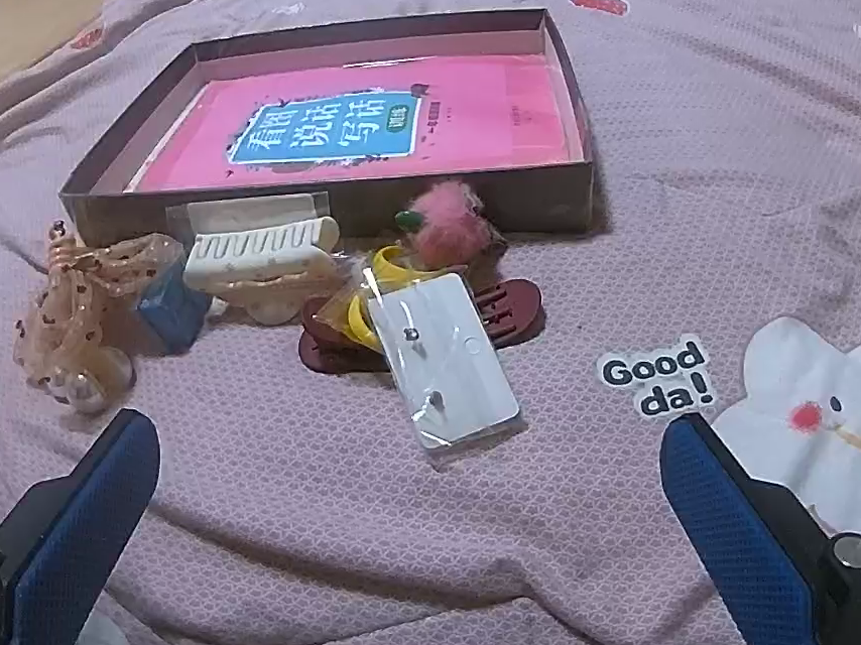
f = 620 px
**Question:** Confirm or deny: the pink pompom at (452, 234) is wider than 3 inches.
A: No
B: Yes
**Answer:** A

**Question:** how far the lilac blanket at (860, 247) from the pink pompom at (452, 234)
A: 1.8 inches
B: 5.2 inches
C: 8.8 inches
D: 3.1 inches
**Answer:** C

